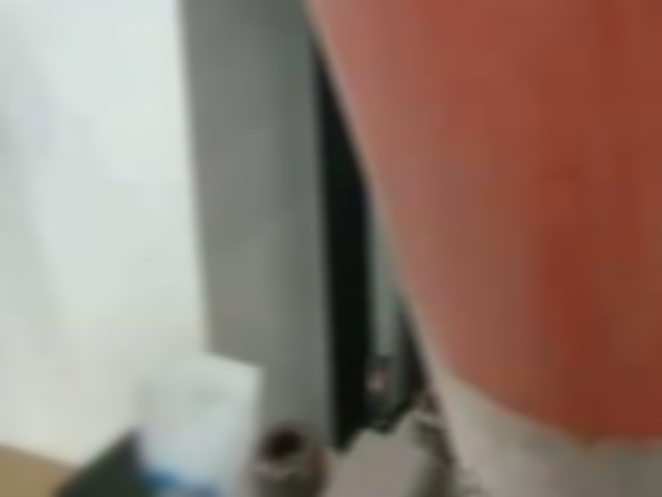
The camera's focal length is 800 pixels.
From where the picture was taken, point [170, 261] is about 84.5 centimeters away.
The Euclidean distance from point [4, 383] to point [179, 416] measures 36.3 centimeters.
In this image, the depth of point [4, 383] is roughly 102.1 centimeters.
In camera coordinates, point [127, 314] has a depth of 89.1 centimeters.
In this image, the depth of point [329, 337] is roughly 92.6 centimeters.
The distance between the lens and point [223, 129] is 83.9 centimeters.
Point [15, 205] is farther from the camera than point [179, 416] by 19.0 centimeters.
